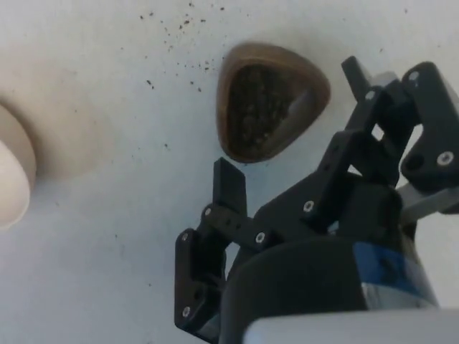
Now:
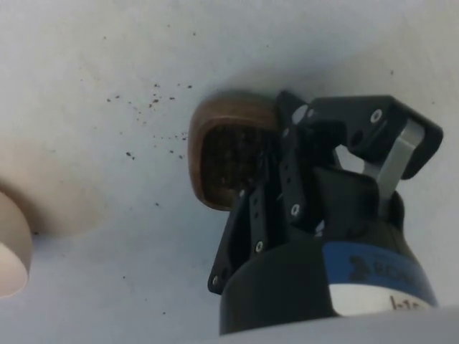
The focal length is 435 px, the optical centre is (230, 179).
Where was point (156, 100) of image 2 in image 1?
[187, 21]
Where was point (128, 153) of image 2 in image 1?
[148, 81]
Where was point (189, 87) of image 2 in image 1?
[222, 9]
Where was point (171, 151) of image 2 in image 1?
[192, 82]
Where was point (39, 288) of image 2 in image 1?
[21, 244]
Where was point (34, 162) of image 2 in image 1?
[51, 83]
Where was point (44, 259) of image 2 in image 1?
[35, 206]
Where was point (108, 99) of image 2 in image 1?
[141, 16]
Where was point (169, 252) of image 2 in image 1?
[167, 206]
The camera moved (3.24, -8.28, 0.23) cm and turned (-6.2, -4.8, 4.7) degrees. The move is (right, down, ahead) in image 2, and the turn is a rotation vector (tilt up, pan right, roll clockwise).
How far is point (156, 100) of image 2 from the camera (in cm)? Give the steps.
Same point in image 1: (187, 21)
Lens distortion: small
With the camera's turn undone = (187, 21) rotated by (6.2, 4.8, -4.7) degrees = (207, -31)
Disparity in y = -31 - 100 = -131 px
Pixels from centre = -31 - 179 = -210 px
Depth = (focal length · move down - pixels from centre · move ahead) / disparity = (435 · (-8.28) - (-210) · 0.23) / (-131) = (-3601.8 - (-48.3)) / (-131) = -3553.5 / (-131) = 27.1 cm
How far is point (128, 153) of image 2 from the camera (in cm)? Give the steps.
Same point in image 1: (148, 81)
Lens distortion: small
With the camera's turn undone = (148, 81) rotated by (6.2, 4.8, -4.7) degrees = (174, 38)
Disparity in y = 38 - 153 = -115 px
Pixels from centre = 38 - 179 = -141 px
Depth = (focal length · move down - pixels from centre · move ahead) / disparity = (435 · (-8.28) - (-141) · 0.23) / (-115) = (-3601.8 - (-32.43)) / (-115) = -3569.37 / (-115) = 31.0 cm
